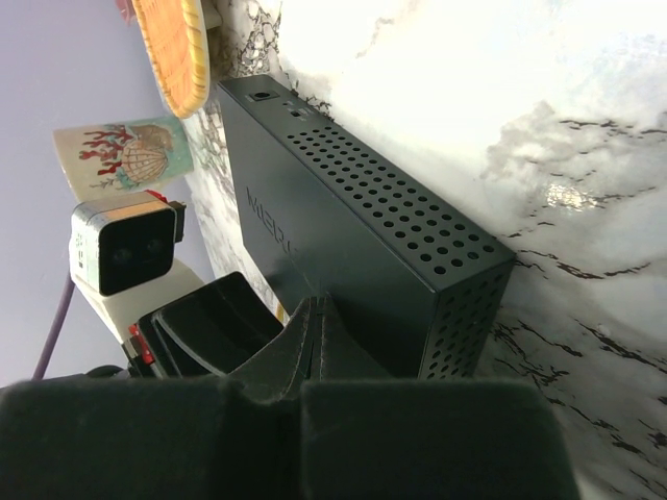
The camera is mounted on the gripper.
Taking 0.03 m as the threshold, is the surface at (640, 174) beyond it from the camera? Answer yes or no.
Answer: yes
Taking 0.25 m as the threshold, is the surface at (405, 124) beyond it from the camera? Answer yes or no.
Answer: no
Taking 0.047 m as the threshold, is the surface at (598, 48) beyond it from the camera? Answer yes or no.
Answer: yes
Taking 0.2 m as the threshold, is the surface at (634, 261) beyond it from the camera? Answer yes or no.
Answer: no
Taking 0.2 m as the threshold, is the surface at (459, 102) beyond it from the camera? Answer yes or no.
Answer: no
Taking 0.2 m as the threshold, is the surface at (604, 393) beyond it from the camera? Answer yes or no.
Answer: no
